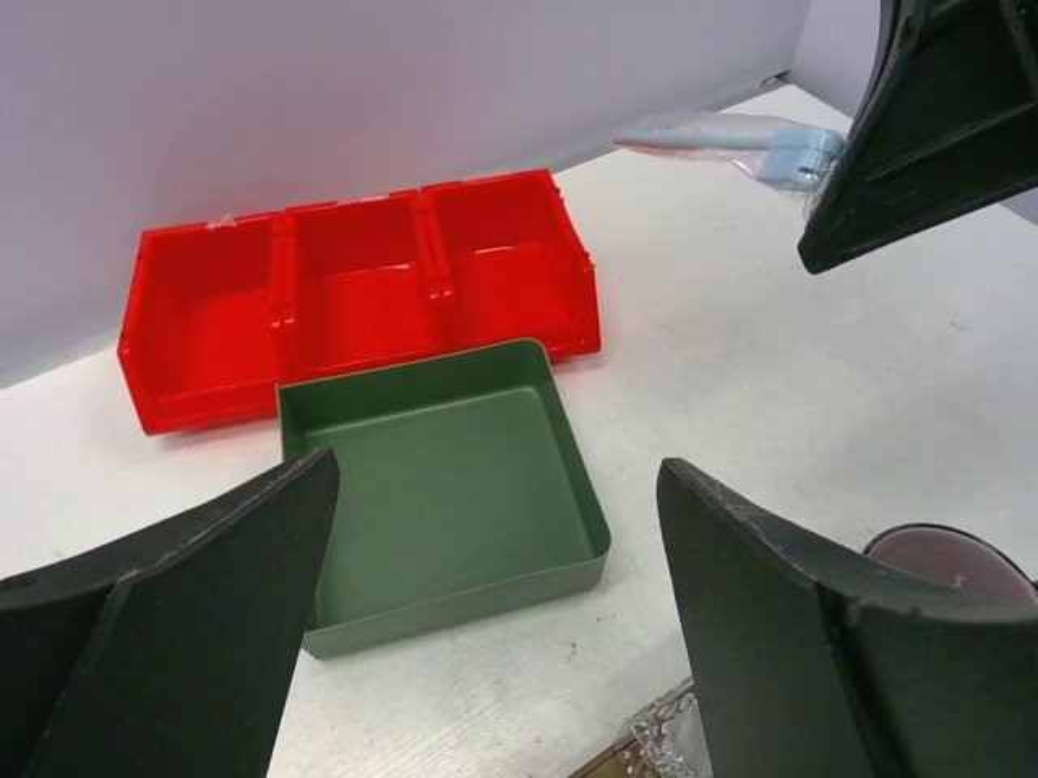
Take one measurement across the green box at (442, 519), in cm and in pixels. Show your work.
True size ≈ 19.0 cm
Edges: (411, 363), (463, 620)
Apparent size = √((463 − 411)² + (620 − 363)²) = 262 px
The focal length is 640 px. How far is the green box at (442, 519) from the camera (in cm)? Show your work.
Depth = focal length × true size / apparent size = 640 × 19.0 / 262 = 46.4 cm
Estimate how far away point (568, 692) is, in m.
0.39
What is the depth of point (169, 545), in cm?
8.9
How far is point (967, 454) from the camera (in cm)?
48.1
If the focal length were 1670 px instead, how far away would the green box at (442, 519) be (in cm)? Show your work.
Depth = focal length × true size / apparent size = 1670 × 19.0 / 262 = 121.1 cm
